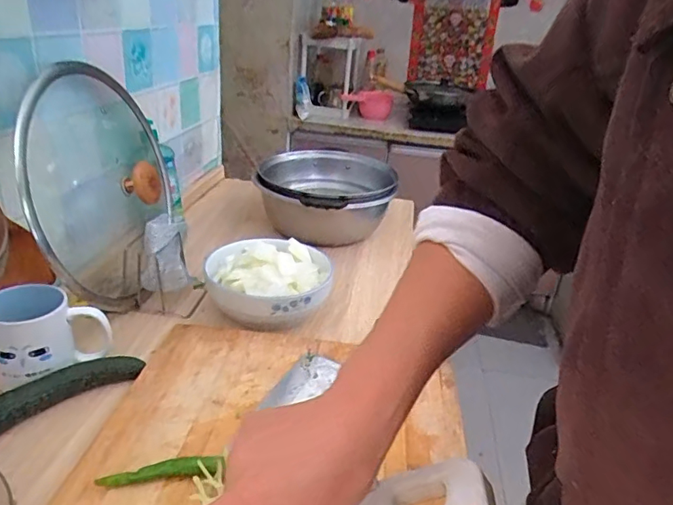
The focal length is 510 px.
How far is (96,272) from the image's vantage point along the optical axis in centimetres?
76.0

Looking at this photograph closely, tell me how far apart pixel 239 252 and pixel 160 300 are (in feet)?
0.42

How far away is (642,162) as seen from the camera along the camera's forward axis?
15.9 centimetres

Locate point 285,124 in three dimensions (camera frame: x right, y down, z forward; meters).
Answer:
(-0.195, -0.489, 1.957)

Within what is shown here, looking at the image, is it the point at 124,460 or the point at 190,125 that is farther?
the point at 190,125

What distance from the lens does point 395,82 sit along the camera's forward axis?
2126mm

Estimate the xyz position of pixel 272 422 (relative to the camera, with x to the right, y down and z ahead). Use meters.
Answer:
(-0.036, 0.095, 0.286)

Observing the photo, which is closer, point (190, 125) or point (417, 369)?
point (417, 369)

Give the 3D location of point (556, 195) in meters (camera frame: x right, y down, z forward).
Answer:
(0.136, -0.035, 0.312)

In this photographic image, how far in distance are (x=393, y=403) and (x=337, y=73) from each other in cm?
176.0

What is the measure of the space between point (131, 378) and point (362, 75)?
1653 mm

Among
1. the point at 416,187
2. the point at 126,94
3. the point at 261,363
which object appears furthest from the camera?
the point at 416,187

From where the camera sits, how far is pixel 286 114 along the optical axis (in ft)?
6.43

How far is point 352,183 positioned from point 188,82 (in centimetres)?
37.6

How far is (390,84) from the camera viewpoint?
2104mm

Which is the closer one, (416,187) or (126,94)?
(126,94)

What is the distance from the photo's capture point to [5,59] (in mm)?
531

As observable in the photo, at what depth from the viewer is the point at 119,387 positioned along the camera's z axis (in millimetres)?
573

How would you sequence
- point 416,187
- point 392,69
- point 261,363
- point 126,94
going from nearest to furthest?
point 261,363, point 126,94, point 416,187, point 392,69

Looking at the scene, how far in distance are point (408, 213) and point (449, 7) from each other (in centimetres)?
138.3

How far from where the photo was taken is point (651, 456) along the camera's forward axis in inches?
5.36

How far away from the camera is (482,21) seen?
2048mm

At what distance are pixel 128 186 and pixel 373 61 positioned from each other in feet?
5.13
